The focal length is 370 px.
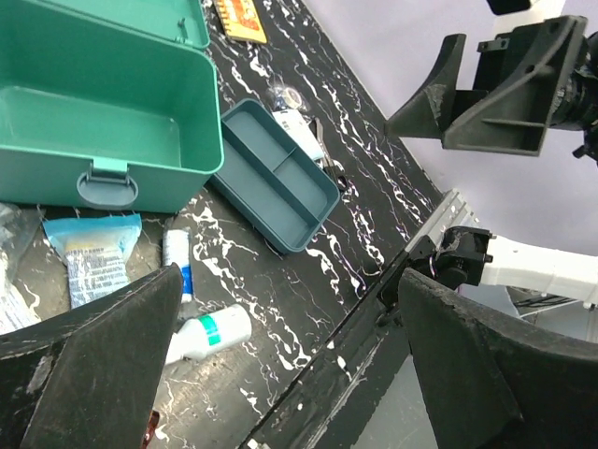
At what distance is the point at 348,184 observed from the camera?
0.654 metres

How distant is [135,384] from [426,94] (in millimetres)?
346

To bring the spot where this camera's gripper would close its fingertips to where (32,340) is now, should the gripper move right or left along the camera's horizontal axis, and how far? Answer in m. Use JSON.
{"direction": "left", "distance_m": 0.050}

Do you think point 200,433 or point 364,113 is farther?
point 364,113

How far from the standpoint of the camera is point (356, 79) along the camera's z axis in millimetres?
782

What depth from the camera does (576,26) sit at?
260 millimetres

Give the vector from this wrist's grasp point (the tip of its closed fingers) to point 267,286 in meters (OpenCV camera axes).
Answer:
(-0.031, 0.062, 0.349)

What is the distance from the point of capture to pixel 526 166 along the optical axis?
0.720 meters

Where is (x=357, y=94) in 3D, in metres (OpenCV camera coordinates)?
(0.136, -0.276, 0.763)

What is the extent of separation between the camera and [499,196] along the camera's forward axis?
784 millimetres

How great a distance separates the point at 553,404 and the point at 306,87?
688mm

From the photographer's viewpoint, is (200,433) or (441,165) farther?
(441,165)

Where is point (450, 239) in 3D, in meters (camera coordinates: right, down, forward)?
(0.246, 0.020, 0.566)

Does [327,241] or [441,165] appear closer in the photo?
[327,241]

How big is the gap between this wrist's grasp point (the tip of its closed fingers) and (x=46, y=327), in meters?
0.087

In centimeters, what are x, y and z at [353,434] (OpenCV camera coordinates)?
(8.3, 28.1, 49.3)

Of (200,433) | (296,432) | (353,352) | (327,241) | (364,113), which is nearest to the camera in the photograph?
(200,433)

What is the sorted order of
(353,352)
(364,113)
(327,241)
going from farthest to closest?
(364,113) > (327,241) > (353,352)

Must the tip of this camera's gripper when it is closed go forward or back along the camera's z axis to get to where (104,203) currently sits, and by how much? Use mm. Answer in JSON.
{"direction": "forward", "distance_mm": 164}

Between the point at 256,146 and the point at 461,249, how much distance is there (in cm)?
34.6

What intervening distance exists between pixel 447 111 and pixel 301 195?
0.268 metres

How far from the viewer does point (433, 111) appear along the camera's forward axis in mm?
358

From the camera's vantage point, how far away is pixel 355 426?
0.498m

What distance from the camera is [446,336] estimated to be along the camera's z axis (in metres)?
0.101

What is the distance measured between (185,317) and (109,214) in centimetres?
14.5

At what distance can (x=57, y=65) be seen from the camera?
15.58 inches

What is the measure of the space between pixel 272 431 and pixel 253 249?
22.8 cm
